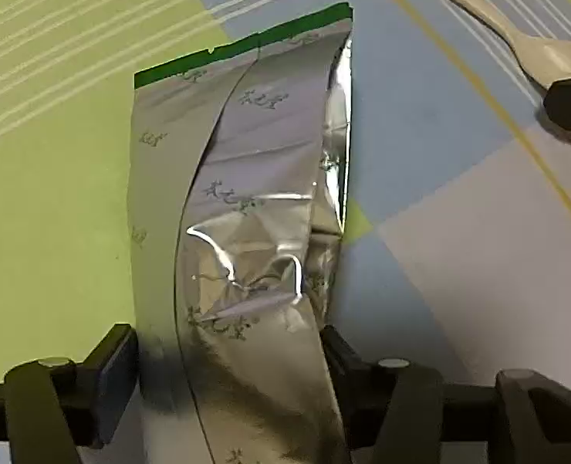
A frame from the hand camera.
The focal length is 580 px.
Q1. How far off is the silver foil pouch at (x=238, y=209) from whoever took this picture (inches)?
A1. 5

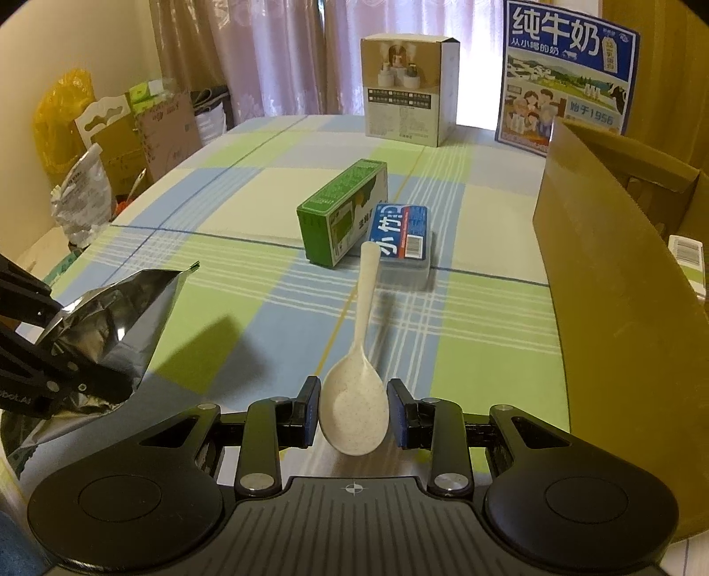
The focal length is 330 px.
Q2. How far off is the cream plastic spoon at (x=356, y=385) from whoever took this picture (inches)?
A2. 6

